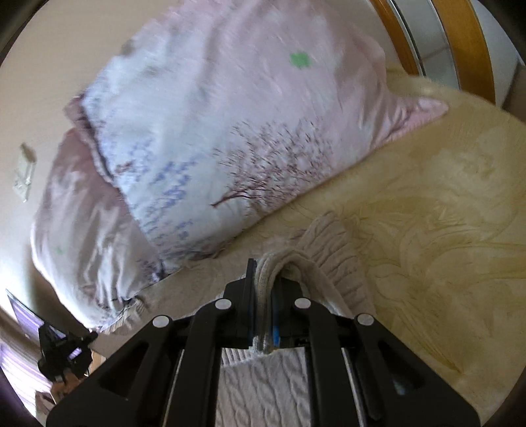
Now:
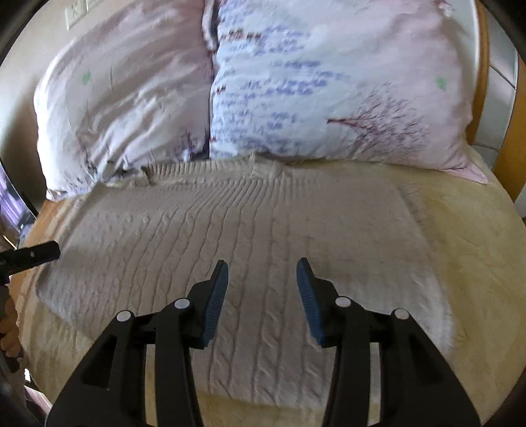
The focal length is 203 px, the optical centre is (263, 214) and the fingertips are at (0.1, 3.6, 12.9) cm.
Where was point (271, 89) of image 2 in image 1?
[162, 206]
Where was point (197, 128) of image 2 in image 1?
[149, 255]
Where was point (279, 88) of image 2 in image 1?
[165, 202]
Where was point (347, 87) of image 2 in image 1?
[206, 163]
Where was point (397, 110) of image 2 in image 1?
[265, 145]
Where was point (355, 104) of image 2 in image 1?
[223, 174]
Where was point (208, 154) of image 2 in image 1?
[165, 272]
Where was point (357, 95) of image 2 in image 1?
[219, 164]
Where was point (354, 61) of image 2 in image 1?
[194, 132]
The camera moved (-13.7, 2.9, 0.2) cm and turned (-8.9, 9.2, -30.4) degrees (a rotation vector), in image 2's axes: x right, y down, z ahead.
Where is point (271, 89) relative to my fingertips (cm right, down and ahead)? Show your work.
In image 1: (162, 206)
Lens distortion: too large to triangulate
Estimated depth: about 19.8 cm
Right of the camera: about 1.0 cm
Down from the camera: about -14.1 cm
Offset = (right, down, depth) - fingertips = (1.0, -14.1, 19.8) - (0.1, 3.6, 12.9) = (0.9, -17.7, 6.9) cm
Is that point where the fingertips would close? no
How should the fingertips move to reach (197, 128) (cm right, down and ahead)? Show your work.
In image 1: (149, 255)
Lens distortion: too large to triangulate
Estimated depth: about 25.9 cm
Right of the camera: about -9.3 cm
Down from the camera: about -12.1 cm
Offset = (right, down, depth) - fingertips = (-9.3, -12.1, 25.9) - (0.1, 3.6, 12.9) = (-9.4, -15.7, 13.0) cm
Is that point where the fingertips would close? no
